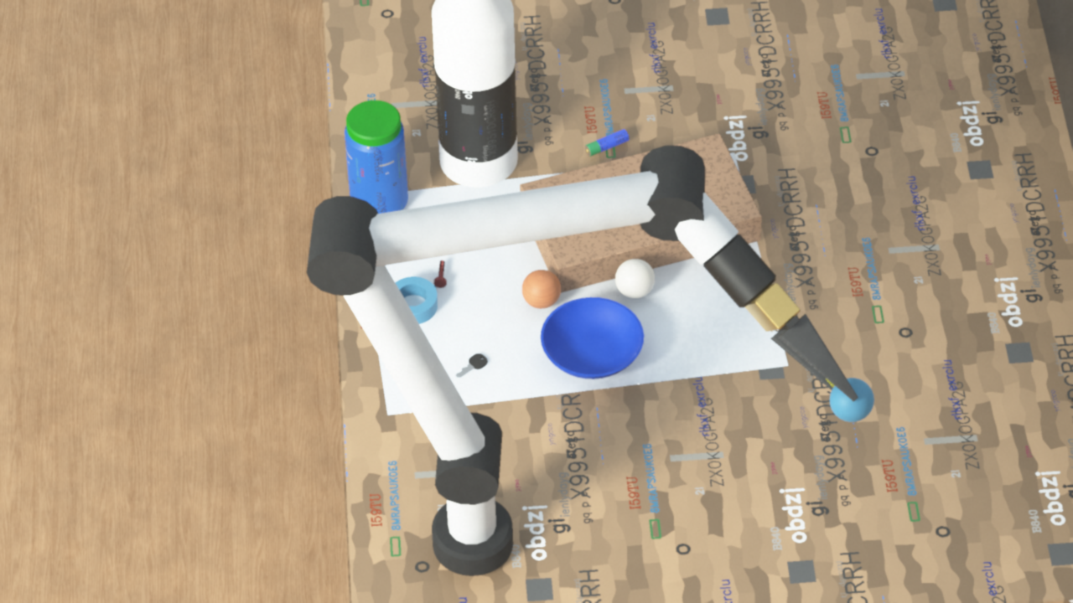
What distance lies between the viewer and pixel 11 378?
4797mm

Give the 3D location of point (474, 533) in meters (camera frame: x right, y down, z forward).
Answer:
(-0.063, 0.234, 3.448)

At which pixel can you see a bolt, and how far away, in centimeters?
[440, 280], 372.0 centimeters

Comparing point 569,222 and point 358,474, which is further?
point 358,474

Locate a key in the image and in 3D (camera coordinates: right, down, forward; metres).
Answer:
[473,364], at (-0.068, 0.068, 3.655)

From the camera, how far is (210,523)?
4.63m

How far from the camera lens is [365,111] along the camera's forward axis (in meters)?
3.72

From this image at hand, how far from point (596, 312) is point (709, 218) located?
43.9cm

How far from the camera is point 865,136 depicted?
3869 mm

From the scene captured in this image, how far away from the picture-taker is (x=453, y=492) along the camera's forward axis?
338.0 centimetres

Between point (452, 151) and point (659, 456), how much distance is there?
0.46 m

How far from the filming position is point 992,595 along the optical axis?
345.4 cm

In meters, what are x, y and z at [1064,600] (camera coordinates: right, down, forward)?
(0.533, 0.303, 3.451)

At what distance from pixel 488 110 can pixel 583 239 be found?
0.579 feet

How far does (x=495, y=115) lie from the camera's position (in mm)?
3746

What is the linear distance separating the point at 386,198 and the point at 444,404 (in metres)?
0.52

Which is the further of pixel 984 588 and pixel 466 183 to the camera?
pixel 466 183

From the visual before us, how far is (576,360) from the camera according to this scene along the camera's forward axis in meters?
3.66
